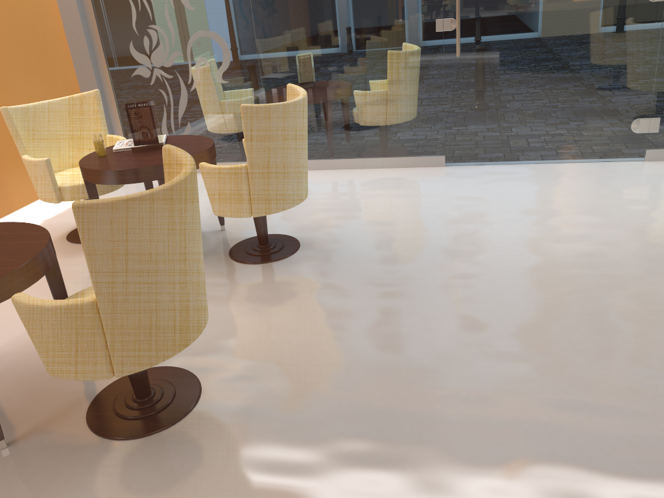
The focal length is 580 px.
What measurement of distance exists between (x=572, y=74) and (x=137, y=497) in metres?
4.38

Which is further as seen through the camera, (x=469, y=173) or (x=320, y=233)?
(x=469, y=173)

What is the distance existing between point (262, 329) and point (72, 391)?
0.90 metres

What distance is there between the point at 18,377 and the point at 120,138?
2152 mm

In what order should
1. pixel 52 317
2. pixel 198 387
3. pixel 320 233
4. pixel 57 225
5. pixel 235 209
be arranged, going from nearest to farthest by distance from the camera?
pixel 52 317 < pixel 198 387 < pixel 235 209 < pixel 320 233 < pixel 57 225

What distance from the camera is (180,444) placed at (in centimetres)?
219

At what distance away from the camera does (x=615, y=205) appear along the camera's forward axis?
3990 millimetres

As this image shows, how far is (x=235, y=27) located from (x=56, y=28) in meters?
1.68

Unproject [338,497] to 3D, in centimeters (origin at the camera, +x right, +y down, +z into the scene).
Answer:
(2, 82, 189)

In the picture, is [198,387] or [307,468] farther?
[198,387]

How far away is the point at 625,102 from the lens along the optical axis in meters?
4.67

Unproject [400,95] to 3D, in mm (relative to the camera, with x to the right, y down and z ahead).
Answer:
(599, -1343, 5036)

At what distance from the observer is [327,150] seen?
212 inches

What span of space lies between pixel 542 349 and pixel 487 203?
1.90 m

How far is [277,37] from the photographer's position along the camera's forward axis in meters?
5.06

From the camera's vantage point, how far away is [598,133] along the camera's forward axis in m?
4.81

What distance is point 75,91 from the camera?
554 centimetres

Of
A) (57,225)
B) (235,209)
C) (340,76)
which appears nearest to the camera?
(235,209)

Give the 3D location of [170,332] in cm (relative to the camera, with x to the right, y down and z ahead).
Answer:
(-58, 30, 207)

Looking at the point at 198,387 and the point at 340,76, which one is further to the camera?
the point at 340,76

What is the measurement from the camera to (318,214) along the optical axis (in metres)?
4.37

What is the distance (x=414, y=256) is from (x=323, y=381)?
130 cm

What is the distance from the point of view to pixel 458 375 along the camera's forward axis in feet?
7.94
